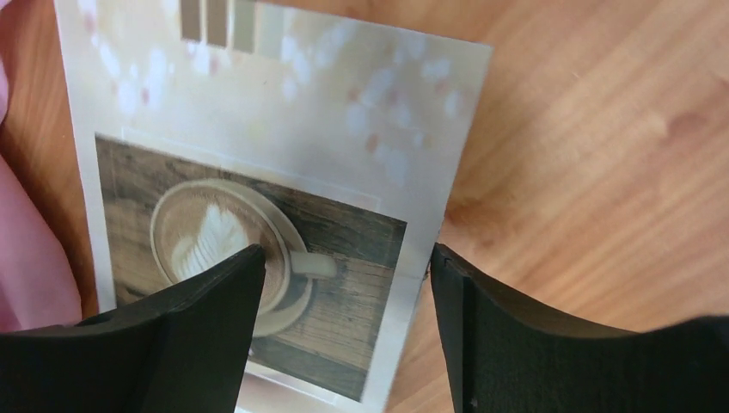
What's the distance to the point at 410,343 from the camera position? Around 7.7 inches.
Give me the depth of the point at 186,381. Around 3.2 inches.
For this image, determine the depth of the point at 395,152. Around 5.0 inches.
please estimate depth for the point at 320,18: Around 4.6 inches.
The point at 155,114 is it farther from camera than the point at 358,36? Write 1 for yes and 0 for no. 1
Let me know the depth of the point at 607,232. Around 5.8 inches.
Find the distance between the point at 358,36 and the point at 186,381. Around 4.1 inches.
